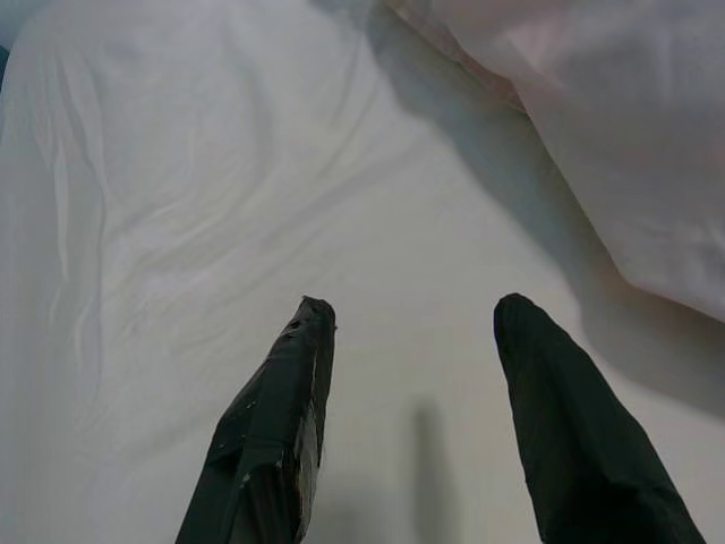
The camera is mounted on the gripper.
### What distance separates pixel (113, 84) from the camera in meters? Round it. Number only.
0.45

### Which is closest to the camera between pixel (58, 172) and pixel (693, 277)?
pixel (693, 277)

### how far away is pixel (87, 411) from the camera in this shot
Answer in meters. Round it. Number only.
0.26

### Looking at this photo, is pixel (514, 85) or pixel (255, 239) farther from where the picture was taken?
pixel (255, 239)

